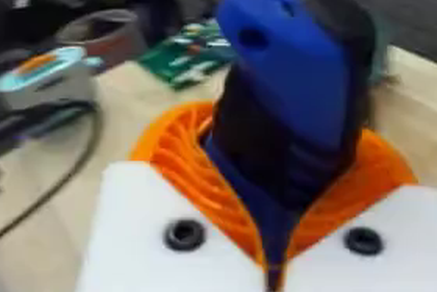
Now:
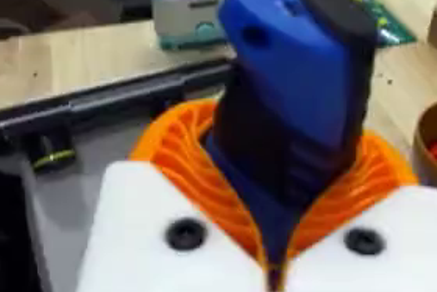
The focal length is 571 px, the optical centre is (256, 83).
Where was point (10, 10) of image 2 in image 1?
out of view
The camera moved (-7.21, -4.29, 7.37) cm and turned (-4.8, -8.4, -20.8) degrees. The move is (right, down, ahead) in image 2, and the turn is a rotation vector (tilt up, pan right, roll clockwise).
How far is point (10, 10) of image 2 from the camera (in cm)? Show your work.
In image 1: out of view, so can't triangulate
Estimated depth ≈ 104.1 cm
